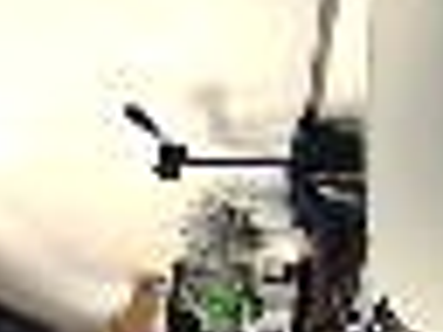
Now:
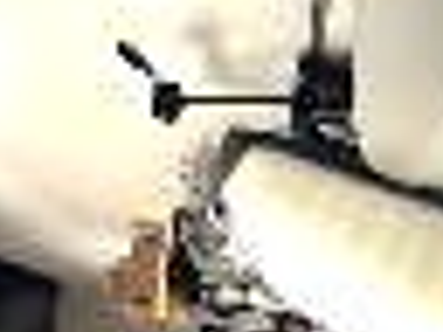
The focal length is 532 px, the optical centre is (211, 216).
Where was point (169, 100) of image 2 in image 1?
[175, 160]
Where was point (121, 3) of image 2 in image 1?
[124, 62]
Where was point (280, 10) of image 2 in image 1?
[281, 74]
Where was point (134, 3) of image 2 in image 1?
[137, 62]
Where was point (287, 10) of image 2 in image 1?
[287, 72]
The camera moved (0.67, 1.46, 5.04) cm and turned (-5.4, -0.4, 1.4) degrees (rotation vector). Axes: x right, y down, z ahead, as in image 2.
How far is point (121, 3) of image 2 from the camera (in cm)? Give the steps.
Same point in image 1: (124, 62)
Lens distortion: too large to triangulate
Estimated depth ≈ 107.0 cm
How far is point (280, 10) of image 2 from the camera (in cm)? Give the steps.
Same point in image 1: (281, 74)
Lens distortion: too large to triangulate
Estimated depth ≈ 101.8 cm
